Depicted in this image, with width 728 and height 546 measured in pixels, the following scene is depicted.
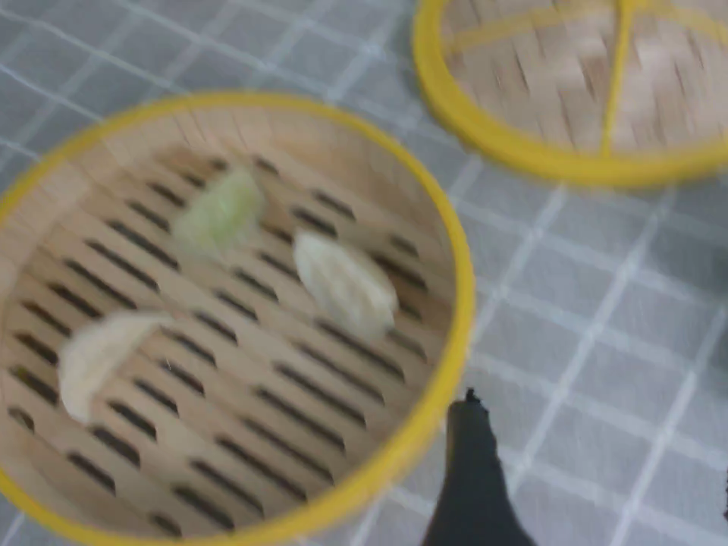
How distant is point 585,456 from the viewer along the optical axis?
305 mm

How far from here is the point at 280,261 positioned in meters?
0.324

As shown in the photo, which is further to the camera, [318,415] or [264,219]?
[264,219]

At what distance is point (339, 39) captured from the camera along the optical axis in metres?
0.410

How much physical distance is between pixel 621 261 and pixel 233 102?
7.88 inches

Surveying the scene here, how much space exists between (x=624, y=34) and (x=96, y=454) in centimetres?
31.4

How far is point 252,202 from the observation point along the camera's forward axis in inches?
13.00

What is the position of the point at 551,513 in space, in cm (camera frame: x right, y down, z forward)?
(8.1, 10.3, 29.8)

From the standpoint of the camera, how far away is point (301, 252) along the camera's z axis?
12.01 inches

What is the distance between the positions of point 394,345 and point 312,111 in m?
0.112

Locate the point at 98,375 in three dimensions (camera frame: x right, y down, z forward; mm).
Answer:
(-113, 44, 291)

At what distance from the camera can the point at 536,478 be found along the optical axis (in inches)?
11.95

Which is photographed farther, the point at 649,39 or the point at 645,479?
the point at 649,39

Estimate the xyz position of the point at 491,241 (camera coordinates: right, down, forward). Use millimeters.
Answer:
(64, -16, 351)

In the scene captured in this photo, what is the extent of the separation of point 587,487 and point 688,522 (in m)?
0.041

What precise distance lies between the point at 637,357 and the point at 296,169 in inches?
7.19

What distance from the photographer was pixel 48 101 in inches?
16.06

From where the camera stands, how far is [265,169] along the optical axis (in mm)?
340

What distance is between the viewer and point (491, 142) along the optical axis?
13.80 inches

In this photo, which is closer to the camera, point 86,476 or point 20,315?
point 86,476

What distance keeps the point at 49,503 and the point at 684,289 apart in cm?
29.2
